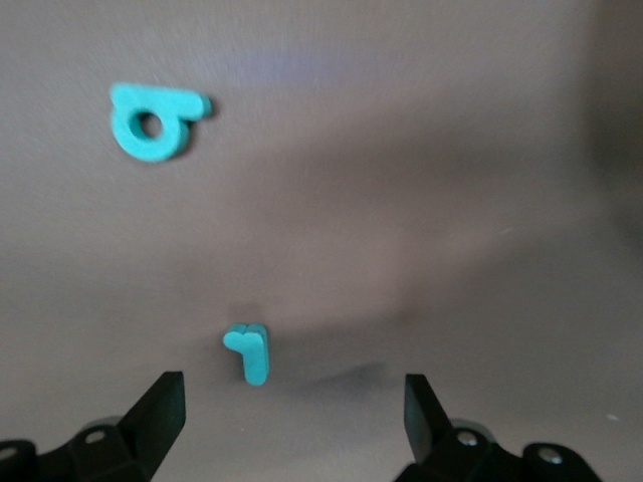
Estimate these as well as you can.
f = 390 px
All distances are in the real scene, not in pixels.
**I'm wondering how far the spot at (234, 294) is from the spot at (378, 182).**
74 millimeters

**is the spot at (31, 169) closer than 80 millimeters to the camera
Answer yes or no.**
no

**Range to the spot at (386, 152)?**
142 millimeters

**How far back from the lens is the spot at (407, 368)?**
168 millimeters

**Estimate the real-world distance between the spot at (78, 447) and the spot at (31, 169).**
108 millimeters

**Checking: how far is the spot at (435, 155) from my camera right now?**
141 millimeters

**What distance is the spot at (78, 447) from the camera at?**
102 millimeters

